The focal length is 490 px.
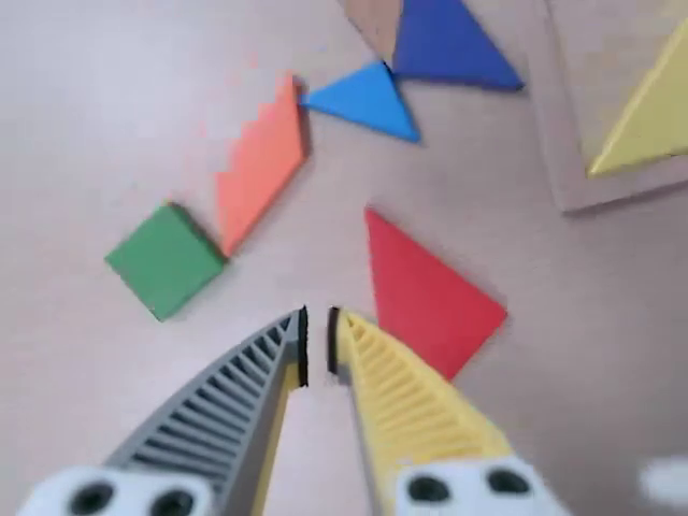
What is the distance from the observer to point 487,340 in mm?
191

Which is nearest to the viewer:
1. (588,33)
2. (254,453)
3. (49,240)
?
(254,453)

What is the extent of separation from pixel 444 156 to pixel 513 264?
49mm

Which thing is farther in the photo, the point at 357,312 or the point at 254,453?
the point at 357,312

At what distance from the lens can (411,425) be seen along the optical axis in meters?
0.089

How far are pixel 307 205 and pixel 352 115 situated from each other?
38mm

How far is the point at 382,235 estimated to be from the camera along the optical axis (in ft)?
0.609

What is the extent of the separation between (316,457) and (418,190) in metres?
0.116

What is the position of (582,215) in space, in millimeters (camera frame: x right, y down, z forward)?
(93, -14, 183)

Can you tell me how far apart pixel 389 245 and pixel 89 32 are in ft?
0.481

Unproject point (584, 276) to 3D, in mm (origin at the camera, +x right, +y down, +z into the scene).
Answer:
(95, 9, 185)

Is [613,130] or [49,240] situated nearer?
[613,130]

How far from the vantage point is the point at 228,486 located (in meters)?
0.074

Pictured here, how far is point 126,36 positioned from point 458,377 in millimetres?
189

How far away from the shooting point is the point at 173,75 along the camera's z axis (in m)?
0.194

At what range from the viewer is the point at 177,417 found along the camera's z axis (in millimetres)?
88

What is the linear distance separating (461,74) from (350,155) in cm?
4.9

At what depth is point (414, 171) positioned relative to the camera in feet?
0.615

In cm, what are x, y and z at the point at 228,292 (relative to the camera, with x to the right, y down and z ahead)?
(-4.2, 1.7, 19.9)

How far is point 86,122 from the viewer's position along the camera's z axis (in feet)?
0.655

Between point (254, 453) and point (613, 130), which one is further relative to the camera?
point (613, 130)

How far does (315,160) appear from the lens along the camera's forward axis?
19.1 cm

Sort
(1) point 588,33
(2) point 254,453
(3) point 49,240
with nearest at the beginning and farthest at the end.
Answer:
(2) point 254,453
(1) point 588,33
(3) point 49,240
